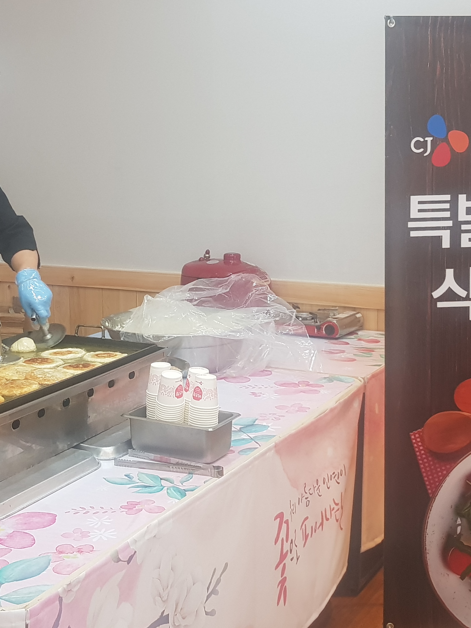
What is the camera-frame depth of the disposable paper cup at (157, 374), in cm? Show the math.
Edges: (161, 361), (155, 395)
Actual size parallel to the image plane: about 8.5 cm
Apparent size = sqrt((161 - 155)^2 + (395 - 361)^2) = 35 px
Focal length: about 630 px
Depth = focal length * actual size / apparent size = 630 * 8.5 / 35 = 153.0 cm
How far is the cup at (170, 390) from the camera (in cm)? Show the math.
Edges: (170, 370), (170, 406)
Actual size parallel to the image plane: about 8.6 cm
Apparent size = 406 - 370 = 36 px
Depth = focal length * actual size / apparent size = 630 * 8.6 / 36 = 150.5 cm
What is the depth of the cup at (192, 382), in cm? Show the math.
Edges: (207, 368), (185, 401)
Actual size parallel to the image plane: about 9.7 cm
Apparent size = sqrt((207 - 185)^2 + (401 - 368)^2) = 40 px
Depth = focal length * actual size / apparent size = 630 * 9.7 / 40 = 152.8 cm
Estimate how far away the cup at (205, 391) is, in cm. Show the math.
Edges: (204, 374), (204, 408)
Actual size parallel to the image plane: about 8.1 cm
Apparent size = 408 - 374 = 34 px
Depth = focal length * actual size / apparent size = 630 * 8.1 / 34 = 150.1 cm
